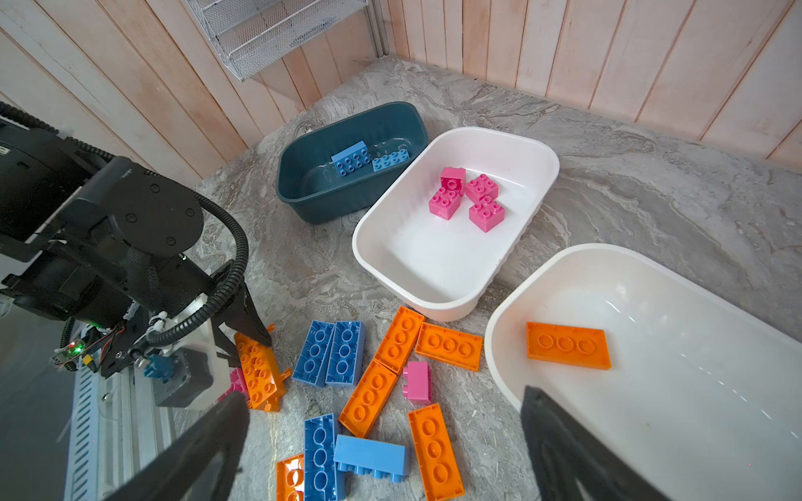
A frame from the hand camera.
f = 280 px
How distant is the orange lego at <555, 343> from the white rounded plastic tub at <435, 259>? Reply in plain English.

They're about 6.0 in apart.

Need to know the nearer one: the orange lego at <555, 343> or the dark teal container at <324, 195>. Reply in plain English.

Should be the orange lego.

Ignore everything else; how wide is the orange lego at <555, 343>? Reply in plain English.

Around 1.3 in across.

Order the white rounded plastic tub at <435, 259> and the orange brick at <452, 347> by distance to the camera: which is closest? Reply in plain English.

The orange brick is the nearer one.

